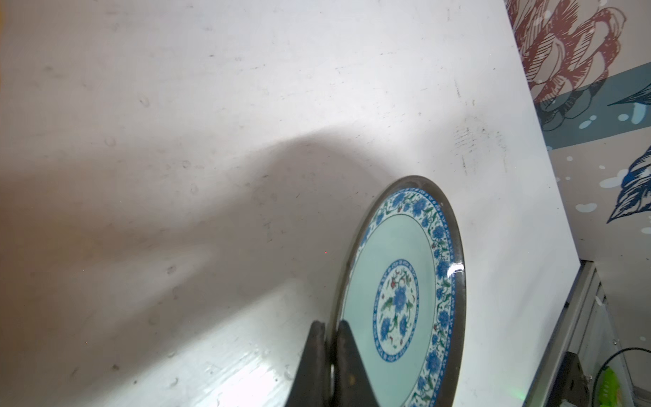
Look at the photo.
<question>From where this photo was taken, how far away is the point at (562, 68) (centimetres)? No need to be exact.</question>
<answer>That's 39 centimeters.</answer>
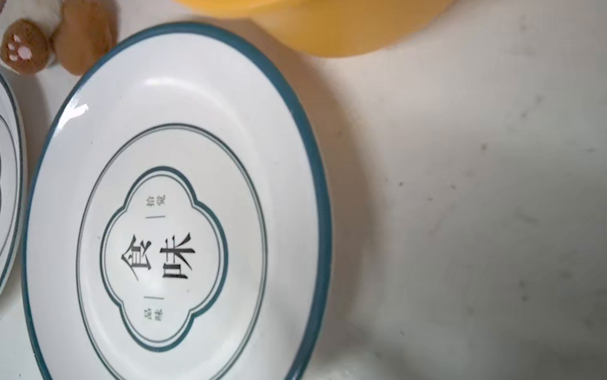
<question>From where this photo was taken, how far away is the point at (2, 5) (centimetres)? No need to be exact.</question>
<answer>That's 21 centimeters.</answer>
